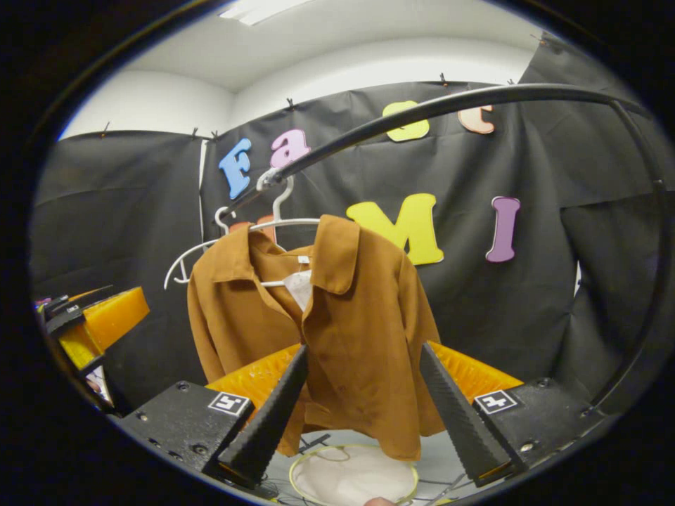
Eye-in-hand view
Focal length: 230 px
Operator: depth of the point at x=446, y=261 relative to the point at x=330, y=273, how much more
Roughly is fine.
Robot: around 21 inches
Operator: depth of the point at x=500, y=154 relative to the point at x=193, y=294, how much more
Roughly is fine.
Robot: around 14 inches
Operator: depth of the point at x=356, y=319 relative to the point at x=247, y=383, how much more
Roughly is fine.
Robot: around 8 inches
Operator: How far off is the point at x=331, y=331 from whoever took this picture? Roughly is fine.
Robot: around 12 inches
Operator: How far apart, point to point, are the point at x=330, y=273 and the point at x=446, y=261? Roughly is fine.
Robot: around 26 inches
